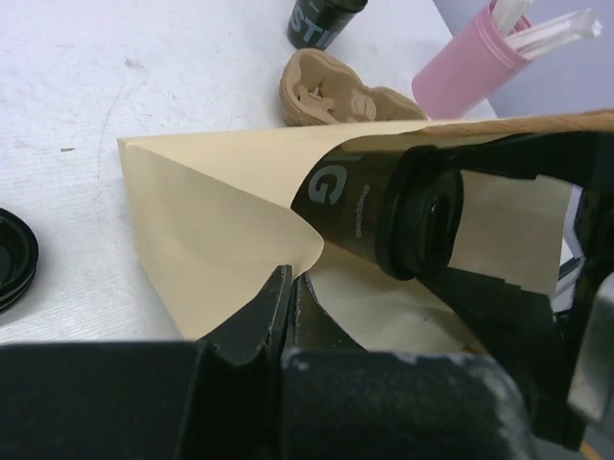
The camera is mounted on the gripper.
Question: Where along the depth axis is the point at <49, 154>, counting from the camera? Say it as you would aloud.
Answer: fourteen inches

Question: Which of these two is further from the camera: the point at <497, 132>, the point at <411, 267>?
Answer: the point at <411, 267>

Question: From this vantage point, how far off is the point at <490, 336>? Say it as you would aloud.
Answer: seven inches

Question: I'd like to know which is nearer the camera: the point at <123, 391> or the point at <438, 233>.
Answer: the point at <123, 391>

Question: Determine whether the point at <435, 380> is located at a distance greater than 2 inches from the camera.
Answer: no

